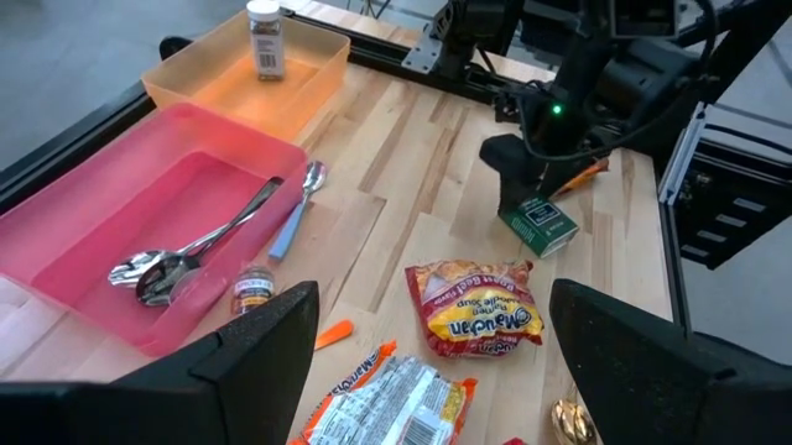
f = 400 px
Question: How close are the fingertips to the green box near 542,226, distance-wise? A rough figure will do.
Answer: The gap is 40 cm.

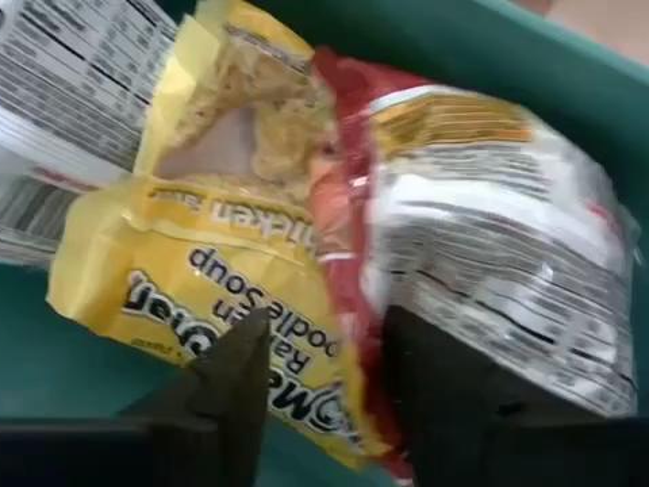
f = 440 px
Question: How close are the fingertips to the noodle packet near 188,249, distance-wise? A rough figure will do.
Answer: The gap is 6 cm.

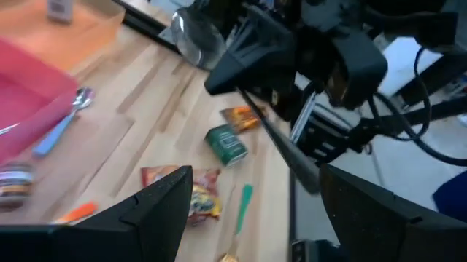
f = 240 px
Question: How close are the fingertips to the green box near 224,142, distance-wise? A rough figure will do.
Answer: The gap is 39 cm.

